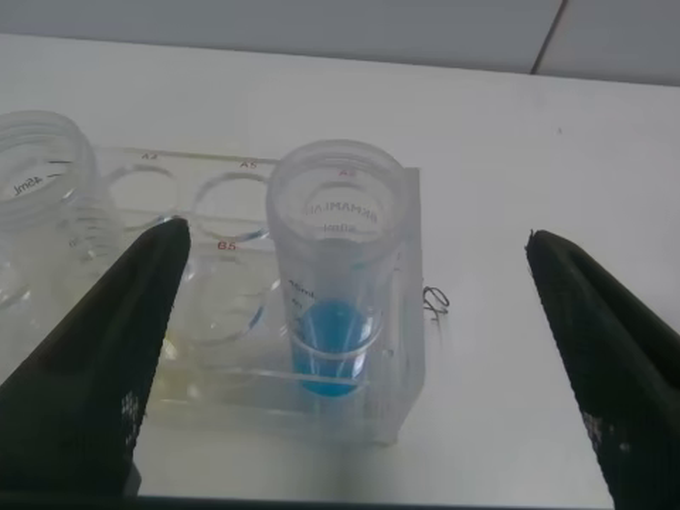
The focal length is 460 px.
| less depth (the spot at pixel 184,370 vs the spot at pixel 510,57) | the spot at pixel 184,370 |
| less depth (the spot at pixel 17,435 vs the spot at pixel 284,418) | the spot at pixel 17,435 |
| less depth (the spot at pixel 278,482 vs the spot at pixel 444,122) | the spot at pixel 278,482 |
